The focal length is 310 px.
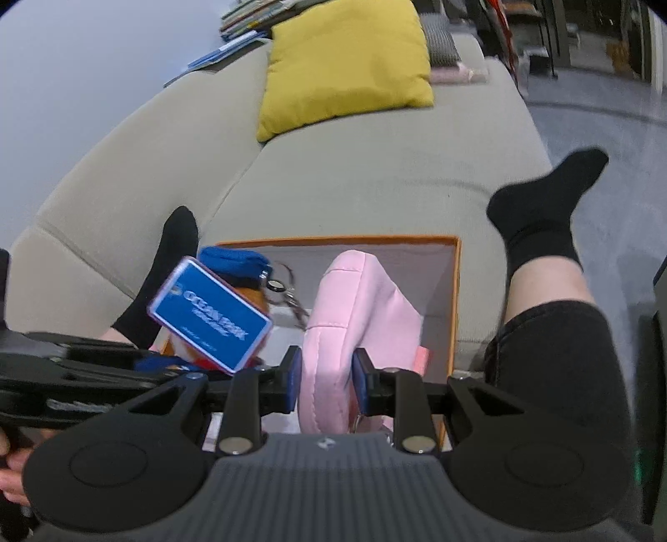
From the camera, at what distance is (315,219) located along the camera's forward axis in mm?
431

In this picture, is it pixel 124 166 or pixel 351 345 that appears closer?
pixel 351 345

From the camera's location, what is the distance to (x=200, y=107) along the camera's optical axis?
0.61m

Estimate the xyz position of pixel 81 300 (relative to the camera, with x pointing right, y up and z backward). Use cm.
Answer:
(-41.6, -2.9, -40.3)

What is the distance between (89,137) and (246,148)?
1.433 ft

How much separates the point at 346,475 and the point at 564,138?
4.695ft

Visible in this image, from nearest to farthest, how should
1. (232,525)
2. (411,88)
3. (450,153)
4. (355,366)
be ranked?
(232,525)
(355,366)
(450,153)
(411,88)

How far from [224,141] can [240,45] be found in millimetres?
371

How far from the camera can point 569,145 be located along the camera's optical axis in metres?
0.87

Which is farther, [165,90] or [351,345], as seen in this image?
[165,90]

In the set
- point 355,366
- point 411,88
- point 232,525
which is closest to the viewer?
point 232,525

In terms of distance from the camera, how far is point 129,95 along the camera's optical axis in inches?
24.45

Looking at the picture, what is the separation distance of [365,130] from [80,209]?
1.821ft

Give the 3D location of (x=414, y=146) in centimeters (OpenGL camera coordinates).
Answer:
(14.0, 22.5, -46.1)

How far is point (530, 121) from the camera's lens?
454 mm

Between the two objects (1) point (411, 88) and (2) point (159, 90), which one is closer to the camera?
(1) point (411, 88)

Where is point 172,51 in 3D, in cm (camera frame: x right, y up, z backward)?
(-50.3, 74.8, -69.9)

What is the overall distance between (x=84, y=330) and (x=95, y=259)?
0.12 m

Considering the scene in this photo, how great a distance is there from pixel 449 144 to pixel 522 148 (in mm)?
128

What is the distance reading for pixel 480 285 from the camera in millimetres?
295

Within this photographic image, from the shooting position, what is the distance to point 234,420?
0.07 meters

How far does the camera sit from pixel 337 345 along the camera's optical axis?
0.422 feet

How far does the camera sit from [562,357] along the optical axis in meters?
0.16
